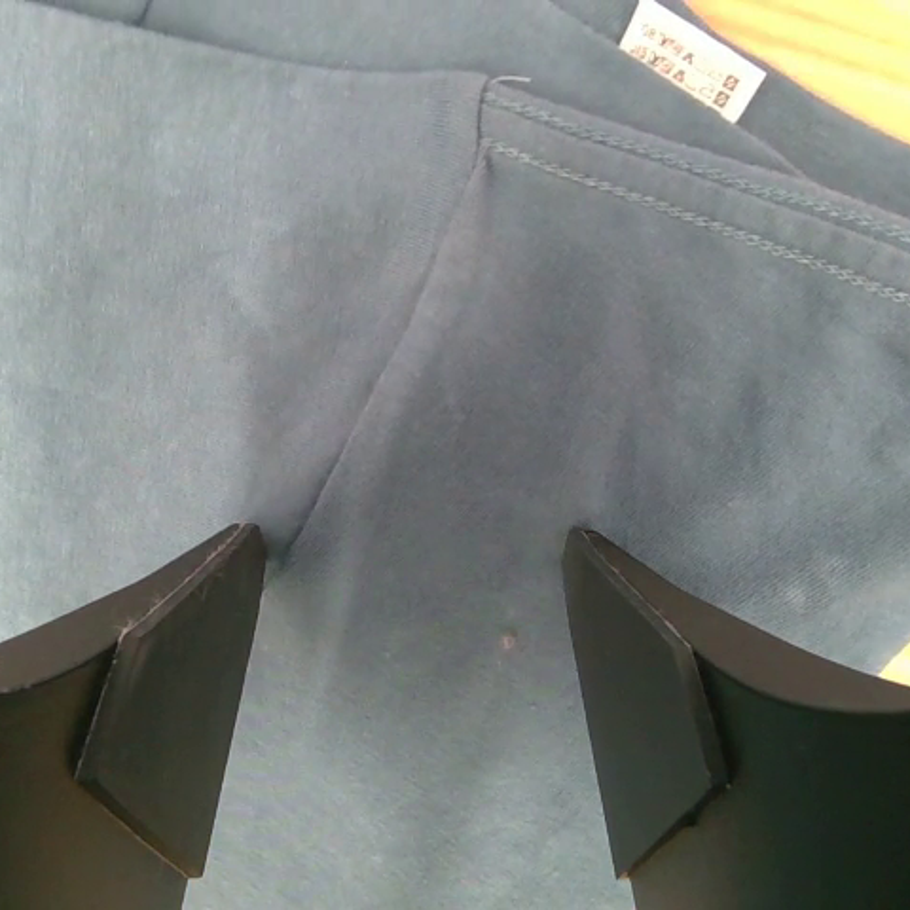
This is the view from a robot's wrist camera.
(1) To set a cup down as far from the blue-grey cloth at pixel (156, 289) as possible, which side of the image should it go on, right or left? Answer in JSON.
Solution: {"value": "right"}
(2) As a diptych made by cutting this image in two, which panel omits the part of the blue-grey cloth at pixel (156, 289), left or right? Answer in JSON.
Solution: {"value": "right"}
